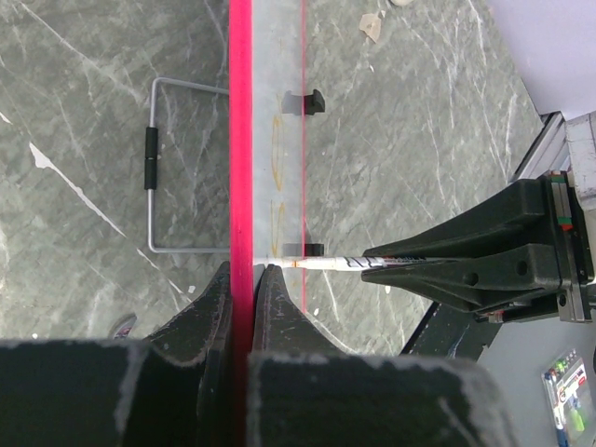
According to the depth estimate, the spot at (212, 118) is 14.7 inches from the camera.
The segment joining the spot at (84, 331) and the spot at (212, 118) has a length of 8.5 inches.
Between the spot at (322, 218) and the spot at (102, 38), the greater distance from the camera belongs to the spot at (322, 218).
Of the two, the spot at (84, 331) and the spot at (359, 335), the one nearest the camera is the spot at (84, 331).
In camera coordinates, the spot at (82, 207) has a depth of 12.2 inches.
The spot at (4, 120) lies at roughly 11.1 inches from the camera.
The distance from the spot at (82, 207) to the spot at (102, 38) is 5.6 inches.
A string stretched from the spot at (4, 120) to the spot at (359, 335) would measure 15.8 inches.
